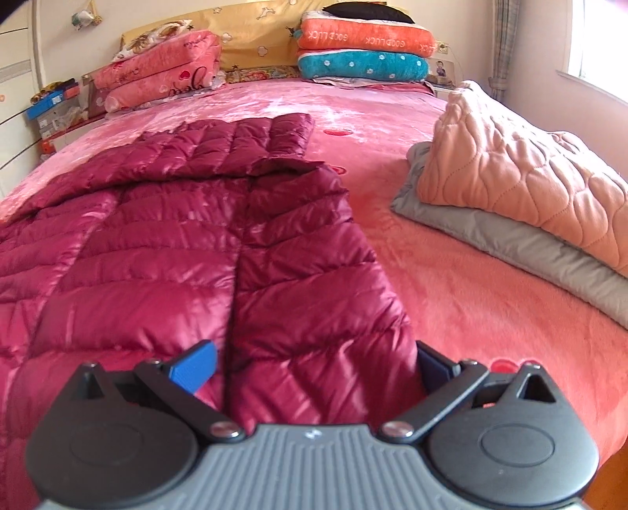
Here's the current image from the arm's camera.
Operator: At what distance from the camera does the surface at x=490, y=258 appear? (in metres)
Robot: 0.227 metres or so.
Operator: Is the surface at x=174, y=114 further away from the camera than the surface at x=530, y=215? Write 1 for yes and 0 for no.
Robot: 1
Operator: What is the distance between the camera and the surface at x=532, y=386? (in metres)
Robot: About 0.068 metres.
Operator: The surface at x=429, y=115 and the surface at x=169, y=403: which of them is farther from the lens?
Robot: The surface at x=429, y=115 is farther.
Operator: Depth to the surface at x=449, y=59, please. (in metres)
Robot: Looks like 1.443 metres.
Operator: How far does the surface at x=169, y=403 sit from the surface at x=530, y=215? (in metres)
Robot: Around 0.260 metres.
